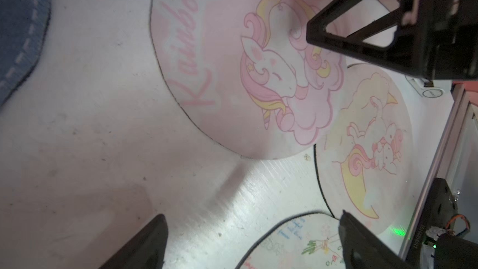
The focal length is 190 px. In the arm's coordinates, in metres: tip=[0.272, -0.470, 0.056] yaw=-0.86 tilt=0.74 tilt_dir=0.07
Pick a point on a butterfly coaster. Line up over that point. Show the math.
Butterfly coaster: at (295, 253)
Where the gripper would land: (223, 202)
Offset right in the picture: about 0.062 m
Offset up in the picture: about -0.046 m
Picture right, in the arm's axes = (cos(yaw), sin(yaw)) = (cos(-0.86), sin(-0.86)) = (0.652, -0.758)
Picture up, in the arm's axes = (-sin(yaw), cos(yaw)) = (0.758, 0.652)
Move = offset right * picture right + offset up * picture up = 0.062 * (0.652, -0.758) + (-0.046) * (0.758, 0.652) = (0.006, -0.077) m
Target = tip + move = (0.272, -0.470) + (0.006, -0.077) = (0.278, -0.547) m
Distance to move = sqrt(0.006^2 + (-0.077)^2) = 0.077 m
Lined up before moving (within 0.02 m)? 0.077 >= 0.02, so no
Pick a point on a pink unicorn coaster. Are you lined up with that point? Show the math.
Pink unicorn coaster: at (229, 57)
Where the gripper would land: (223, 202)
Offset right in the picture: about 0.002 m
Offset up in the picture: about 0.097 m
Picture right, in the arm's axes = (cos(yaw), sin(yaw)) = (cos(-0.86), sin(-0.86)) = (0.652, -0.758)
Picture up, in the arm's axes = (-sin(yaw), cos(yaw)) = (0.758, 0.652)
Move = offset right * picture right + offset up * picture up = 0.002 * (0.652, -0.758) + 0.097 * (0.758, 0.652) = (0.075, 0.062) m
Target = tip + move = (0.272, -0.470) + (0.075, 0.062) = (0.347, -0.408) m
Distance to move = sqrt(0.075^2 + 0.062^2) = 0.097 m
Lined up (within 0.02 m)? 0.097 >= 0.02, so no
